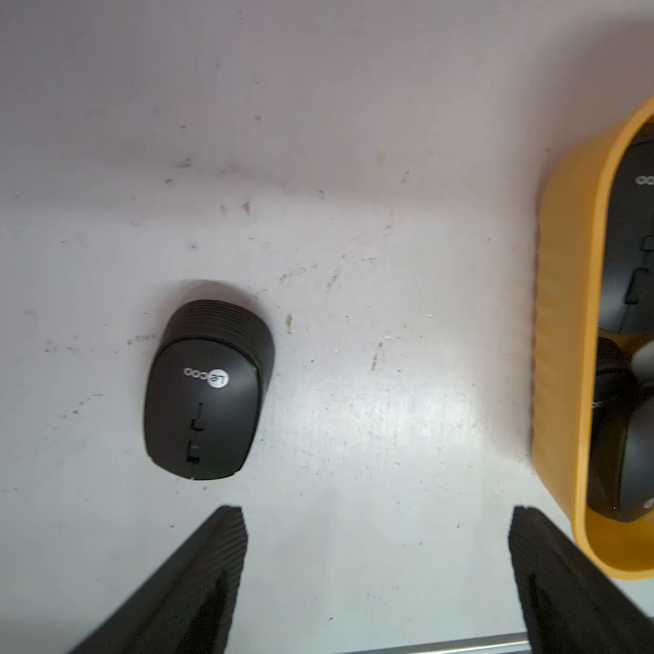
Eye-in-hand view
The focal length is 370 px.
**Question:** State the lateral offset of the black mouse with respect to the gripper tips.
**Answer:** Left 8.3 cm.

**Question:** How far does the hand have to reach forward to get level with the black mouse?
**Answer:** 8.6 cm.

